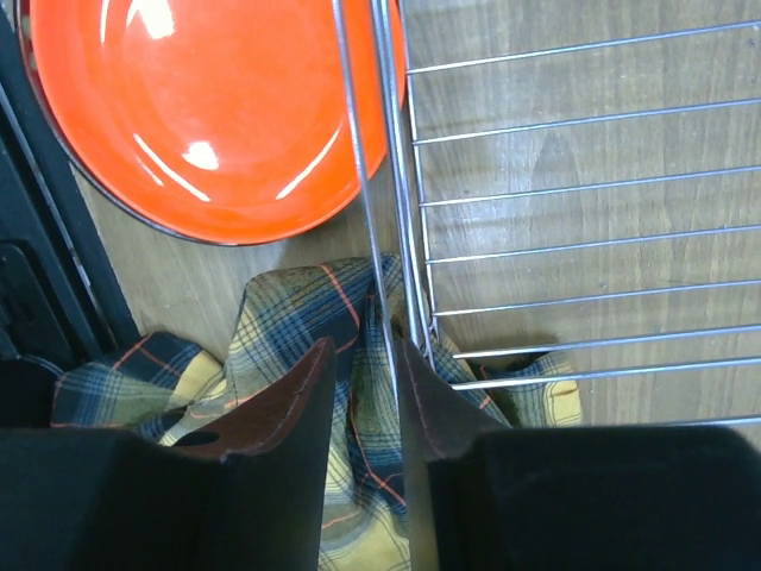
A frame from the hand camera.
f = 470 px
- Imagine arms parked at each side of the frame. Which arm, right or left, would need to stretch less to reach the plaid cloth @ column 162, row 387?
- left
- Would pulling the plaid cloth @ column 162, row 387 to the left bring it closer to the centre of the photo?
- no
